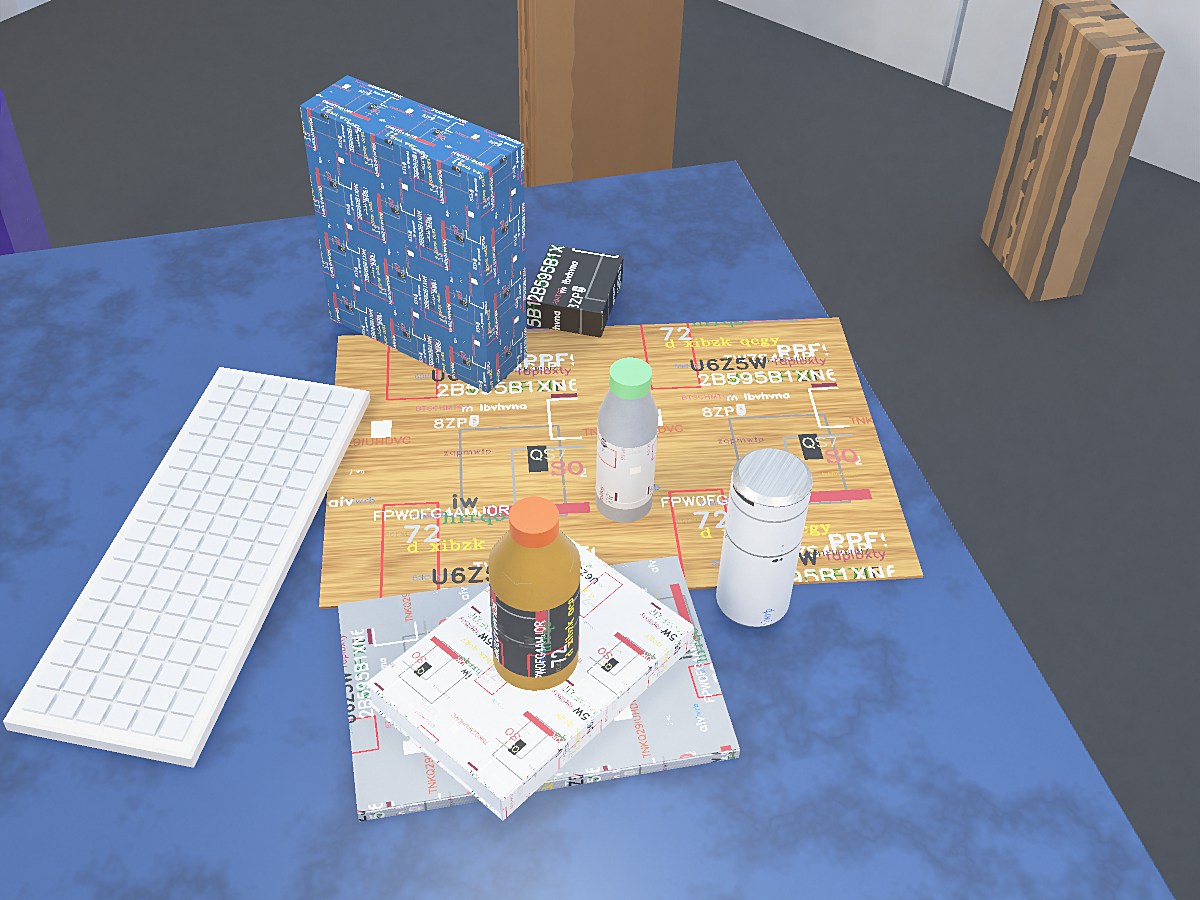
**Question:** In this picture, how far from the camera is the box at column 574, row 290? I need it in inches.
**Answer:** 47.7 inches.

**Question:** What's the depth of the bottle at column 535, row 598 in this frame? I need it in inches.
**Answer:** 33.0 inches.

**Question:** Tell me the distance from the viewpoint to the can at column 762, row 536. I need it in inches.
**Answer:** 36.1 inches.

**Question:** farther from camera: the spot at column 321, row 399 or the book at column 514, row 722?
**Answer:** The spot at column 321, row 399.

